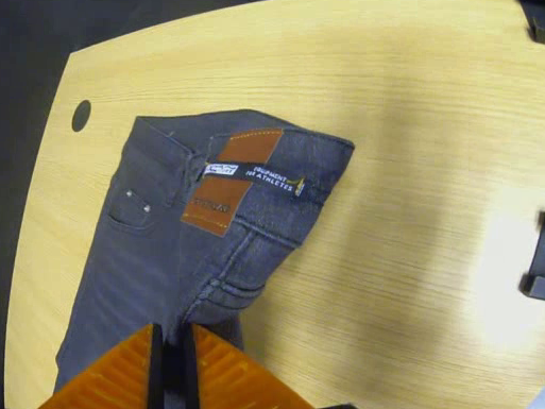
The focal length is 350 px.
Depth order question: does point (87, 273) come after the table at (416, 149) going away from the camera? Yes
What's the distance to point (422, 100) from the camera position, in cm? 21.4
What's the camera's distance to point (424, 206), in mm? 207
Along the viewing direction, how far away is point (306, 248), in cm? 24.5
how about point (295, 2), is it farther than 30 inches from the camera No
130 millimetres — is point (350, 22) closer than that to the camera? No
